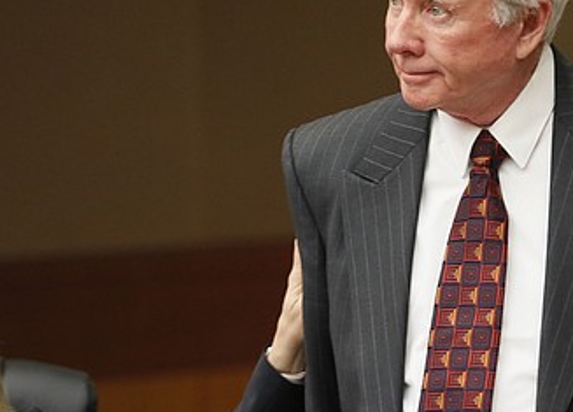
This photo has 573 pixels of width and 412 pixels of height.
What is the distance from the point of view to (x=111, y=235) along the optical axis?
37.8 feet

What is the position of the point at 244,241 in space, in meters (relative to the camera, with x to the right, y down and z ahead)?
(-0.12, 0.10, 12.17)

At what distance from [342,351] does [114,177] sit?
5.83 m

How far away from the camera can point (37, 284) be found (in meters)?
11.1

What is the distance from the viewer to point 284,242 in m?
12.3

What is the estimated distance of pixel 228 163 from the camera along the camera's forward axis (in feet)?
39.5

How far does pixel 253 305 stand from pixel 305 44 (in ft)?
2.42

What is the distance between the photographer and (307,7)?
1228 cm

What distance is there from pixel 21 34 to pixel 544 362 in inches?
223

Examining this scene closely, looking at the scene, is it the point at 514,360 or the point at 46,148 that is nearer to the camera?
the point at 514,360

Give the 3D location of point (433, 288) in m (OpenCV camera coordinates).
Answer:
(0.19, 0.10, 5.62)

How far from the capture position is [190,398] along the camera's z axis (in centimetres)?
1200

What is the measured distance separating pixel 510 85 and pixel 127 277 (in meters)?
5.98

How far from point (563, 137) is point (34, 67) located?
5.50 metres

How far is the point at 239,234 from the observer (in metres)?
12.2

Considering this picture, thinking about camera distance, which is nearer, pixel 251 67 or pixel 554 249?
pixel 554 249

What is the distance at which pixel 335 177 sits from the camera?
19.2 feet

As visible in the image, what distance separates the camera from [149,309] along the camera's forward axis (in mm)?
11763

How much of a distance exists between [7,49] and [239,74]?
1.22 metres

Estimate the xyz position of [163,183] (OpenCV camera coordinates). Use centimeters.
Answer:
(-33, -6, 1176)

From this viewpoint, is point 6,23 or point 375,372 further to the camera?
point 6,23
